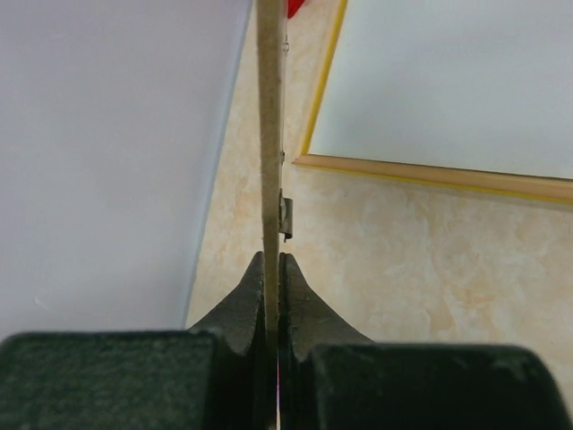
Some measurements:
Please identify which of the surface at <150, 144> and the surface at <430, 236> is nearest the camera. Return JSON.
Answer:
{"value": "surface at <430, 236>"}
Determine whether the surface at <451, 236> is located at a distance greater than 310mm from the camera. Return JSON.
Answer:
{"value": true}
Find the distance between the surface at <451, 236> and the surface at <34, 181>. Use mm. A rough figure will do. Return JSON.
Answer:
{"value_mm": 578}
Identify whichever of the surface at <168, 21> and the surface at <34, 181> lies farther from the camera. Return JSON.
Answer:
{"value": "surface at <168, 21>"}
